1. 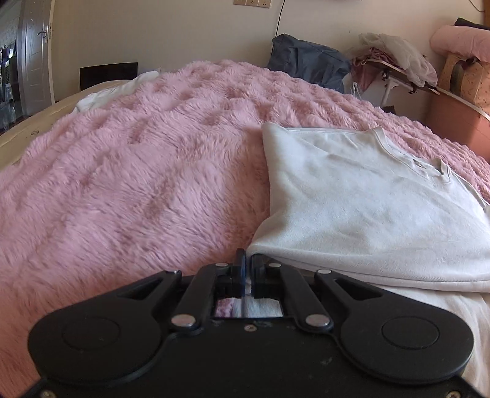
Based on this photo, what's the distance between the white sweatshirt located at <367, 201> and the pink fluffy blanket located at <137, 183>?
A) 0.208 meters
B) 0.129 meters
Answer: A
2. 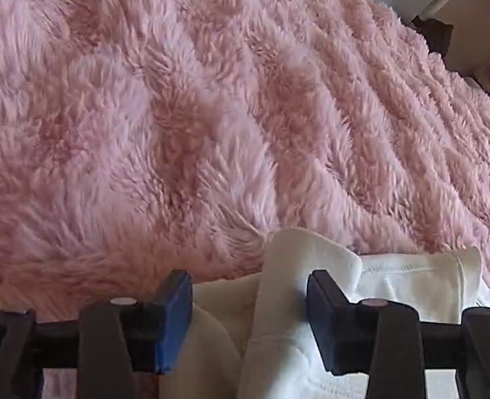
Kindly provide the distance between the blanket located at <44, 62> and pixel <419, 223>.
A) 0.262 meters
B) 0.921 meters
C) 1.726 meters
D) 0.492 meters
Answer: A
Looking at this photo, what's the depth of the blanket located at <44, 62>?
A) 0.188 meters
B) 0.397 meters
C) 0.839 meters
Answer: A
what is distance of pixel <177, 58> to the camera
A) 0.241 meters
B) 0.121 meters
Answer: A
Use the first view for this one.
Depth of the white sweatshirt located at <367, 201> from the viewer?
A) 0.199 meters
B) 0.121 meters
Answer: A
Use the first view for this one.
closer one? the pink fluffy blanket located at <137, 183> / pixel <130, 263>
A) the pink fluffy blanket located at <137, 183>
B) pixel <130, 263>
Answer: B
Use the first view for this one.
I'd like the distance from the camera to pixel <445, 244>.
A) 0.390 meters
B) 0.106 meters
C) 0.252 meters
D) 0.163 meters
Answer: D
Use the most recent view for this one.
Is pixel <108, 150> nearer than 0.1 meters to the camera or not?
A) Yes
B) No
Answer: B
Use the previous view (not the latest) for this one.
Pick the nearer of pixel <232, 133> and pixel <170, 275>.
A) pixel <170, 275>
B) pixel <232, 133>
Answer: A
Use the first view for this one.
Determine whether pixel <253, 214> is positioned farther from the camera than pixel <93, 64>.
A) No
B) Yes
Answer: A
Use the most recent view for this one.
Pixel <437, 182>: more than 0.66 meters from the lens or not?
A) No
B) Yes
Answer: A
